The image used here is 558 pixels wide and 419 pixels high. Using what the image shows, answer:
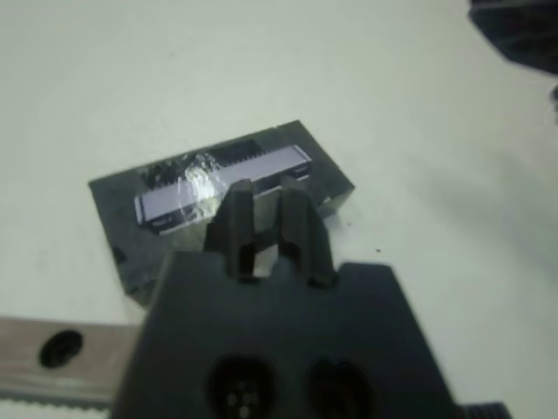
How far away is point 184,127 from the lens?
0.144m

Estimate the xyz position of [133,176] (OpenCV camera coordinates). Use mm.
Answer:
(-52, -14, 104)

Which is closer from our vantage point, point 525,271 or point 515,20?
point 515,20

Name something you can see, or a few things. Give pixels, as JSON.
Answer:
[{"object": "box", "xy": [335, 188]}, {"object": "lid", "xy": [224, 181]}]

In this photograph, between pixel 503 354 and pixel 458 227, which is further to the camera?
pixel 458 227

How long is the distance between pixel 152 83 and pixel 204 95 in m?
0.032

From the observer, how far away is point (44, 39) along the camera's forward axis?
0.158 meters

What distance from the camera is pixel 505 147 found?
20.8 cm

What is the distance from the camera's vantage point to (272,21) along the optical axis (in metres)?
0.224

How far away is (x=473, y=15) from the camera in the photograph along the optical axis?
136mm

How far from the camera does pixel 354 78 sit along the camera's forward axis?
0.207 metres

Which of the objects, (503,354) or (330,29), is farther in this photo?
(330,29)

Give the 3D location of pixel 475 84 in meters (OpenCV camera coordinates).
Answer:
(0.213, -0.127, 0.254)

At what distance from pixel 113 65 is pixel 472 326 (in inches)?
9.67

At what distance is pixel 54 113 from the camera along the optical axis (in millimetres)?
132

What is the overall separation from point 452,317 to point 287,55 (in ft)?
0.670

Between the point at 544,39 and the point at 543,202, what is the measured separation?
0.408 feet

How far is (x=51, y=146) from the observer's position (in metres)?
0.122
